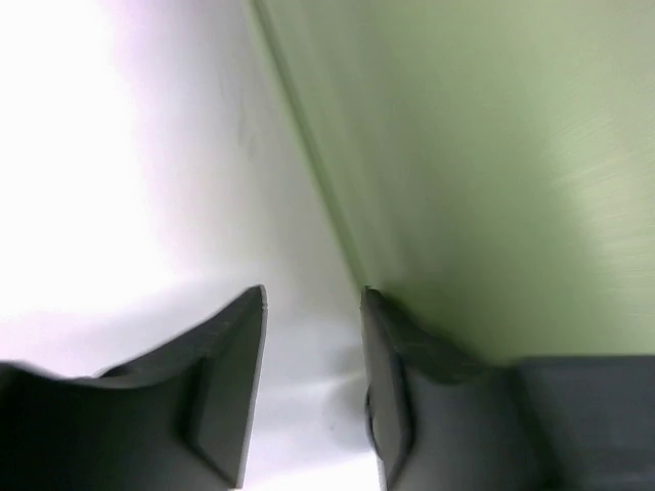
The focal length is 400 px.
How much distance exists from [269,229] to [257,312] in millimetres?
95

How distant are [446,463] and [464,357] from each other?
0.087 ft

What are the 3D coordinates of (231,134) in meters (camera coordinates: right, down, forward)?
(-0.057, -0.064, 0.230)

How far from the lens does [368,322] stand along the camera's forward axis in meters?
0.136

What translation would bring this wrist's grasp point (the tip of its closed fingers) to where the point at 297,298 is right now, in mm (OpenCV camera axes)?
(-13, 12, 85)

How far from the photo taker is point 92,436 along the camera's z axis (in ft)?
0.167

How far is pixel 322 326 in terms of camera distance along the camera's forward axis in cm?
23.8

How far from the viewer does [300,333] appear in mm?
238

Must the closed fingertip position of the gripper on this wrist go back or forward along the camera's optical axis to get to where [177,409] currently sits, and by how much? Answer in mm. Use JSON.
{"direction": "back", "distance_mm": 79}

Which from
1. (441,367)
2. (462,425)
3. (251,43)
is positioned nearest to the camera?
(462,425)

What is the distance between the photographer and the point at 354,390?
24.6cm

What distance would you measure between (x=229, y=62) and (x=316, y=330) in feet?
0.530

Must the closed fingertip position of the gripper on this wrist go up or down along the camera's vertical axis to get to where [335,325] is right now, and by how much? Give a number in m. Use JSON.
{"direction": "down", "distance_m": 0.029}

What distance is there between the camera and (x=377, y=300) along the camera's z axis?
0.416 ft

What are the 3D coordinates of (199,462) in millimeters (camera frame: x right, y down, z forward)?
(-27, 44, 81)

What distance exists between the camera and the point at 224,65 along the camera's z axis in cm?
22.6

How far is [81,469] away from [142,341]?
0.225 metres

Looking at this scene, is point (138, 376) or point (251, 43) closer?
point (138, 376)

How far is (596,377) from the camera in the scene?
3.4cm

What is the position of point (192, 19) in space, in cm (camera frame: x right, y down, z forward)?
(-8.0, -13.1, 23.1)

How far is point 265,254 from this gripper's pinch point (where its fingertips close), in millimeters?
90

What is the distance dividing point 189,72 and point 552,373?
250 mm

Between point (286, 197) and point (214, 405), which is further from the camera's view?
point (286, 197)

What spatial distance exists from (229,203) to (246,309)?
0.122m

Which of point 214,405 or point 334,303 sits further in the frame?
point 334,303

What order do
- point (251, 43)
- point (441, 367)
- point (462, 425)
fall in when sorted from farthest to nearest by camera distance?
point (251, 43)
point (441, 367)
point (462, 425)

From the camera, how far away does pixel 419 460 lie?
0.227ft
